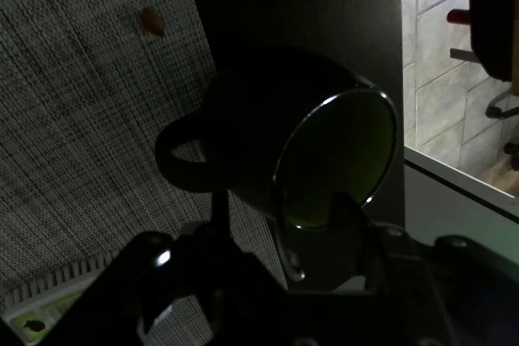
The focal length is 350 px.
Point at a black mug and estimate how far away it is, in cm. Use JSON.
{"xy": [292, 124], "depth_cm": 17.0}
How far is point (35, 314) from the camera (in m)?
0.26
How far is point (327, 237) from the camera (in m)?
0.39
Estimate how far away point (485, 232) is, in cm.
56.7
